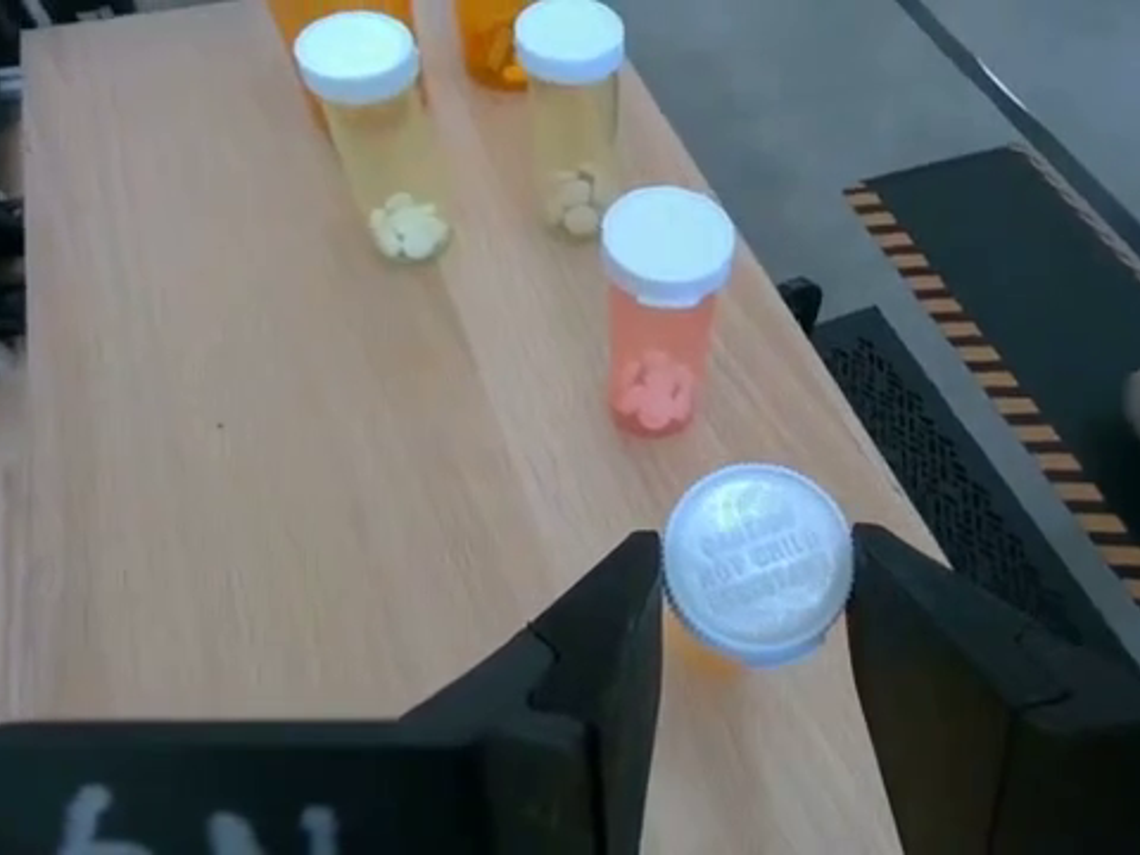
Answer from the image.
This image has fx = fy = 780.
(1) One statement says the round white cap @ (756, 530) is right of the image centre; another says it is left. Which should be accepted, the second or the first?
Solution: The first.
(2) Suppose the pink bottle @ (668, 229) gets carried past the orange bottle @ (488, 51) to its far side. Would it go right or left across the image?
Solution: Left.
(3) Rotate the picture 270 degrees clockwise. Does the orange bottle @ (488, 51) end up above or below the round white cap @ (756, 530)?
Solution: Below.
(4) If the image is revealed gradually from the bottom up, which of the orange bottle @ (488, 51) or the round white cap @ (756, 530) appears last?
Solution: The orange bottle.
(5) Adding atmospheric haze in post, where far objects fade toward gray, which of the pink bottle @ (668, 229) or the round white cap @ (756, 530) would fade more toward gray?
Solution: The pink bottle.
